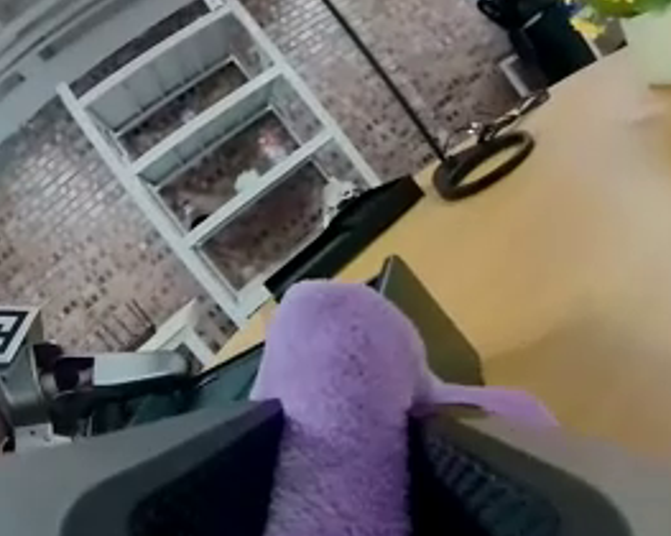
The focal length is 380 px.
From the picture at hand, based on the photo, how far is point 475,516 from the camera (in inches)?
3.14

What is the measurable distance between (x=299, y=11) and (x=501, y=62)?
163.8 cm

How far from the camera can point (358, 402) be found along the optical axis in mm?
104

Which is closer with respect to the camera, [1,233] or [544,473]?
[544,473]

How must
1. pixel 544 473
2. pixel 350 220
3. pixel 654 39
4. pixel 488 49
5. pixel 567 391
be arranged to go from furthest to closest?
pixel 488 49 > pixel 350 220 > pixel 654 39 > pixel 567 391 > pixel 544 473

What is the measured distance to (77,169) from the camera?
7.151 feet

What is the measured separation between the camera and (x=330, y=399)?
104mm

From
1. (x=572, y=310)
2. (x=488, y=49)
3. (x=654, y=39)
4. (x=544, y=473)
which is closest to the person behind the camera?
(x=544, y=473)

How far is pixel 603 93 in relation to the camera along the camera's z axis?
402mm

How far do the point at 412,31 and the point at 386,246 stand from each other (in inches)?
105.03

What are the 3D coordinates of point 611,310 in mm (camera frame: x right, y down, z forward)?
(139, 25, 172)

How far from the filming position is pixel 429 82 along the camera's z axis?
100.93 inches

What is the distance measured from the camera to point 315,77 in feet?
7.948

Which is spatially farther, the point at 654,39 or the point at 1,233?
the point at 1,233

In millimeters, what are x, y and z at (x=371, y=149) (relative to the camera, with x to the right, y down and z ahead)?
(244, -807, 2530)

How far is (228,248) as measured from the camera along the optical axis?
7.873 feet

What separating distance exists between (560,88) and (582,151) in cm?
34.2

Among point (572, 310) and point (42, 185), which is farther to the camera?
point (42, 185)

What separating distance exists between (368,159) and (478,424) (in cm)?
257.0

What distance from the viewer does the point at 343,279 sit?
0.544 metres

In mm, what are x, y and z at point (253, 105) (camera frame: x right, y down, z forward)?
(-492, -952, 2127)

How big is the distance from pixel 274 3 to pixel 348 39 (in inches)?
23.47

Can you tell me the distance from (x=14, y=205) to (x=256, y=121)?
5.720ft
